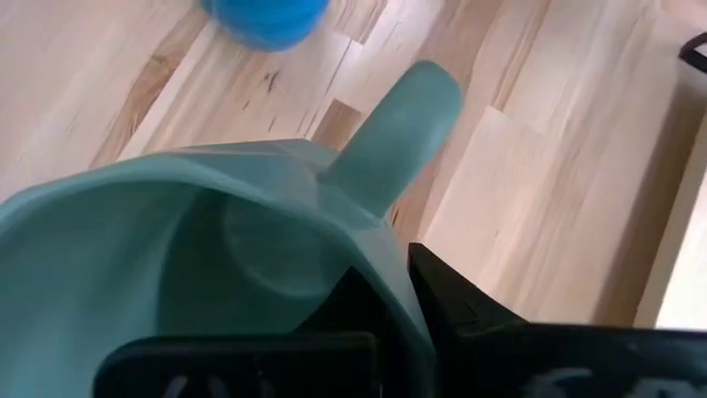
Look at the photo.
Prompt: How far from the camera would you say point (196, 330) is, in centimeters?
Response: roughly 11.3 centimeters

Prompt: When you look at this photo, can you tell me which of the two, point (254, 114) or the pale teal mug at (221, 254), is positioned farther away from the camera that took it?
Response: point (254, 114)

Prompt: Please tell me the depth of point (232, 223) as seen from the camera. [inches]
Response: roughly 5.0 inches

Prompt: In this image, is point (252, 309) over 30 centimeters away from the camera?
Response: no

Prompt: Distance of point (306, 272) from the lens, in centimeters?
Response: roughly 13.2 centimeters

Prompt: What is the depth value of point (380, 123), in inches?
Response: roughly 2.6 inches

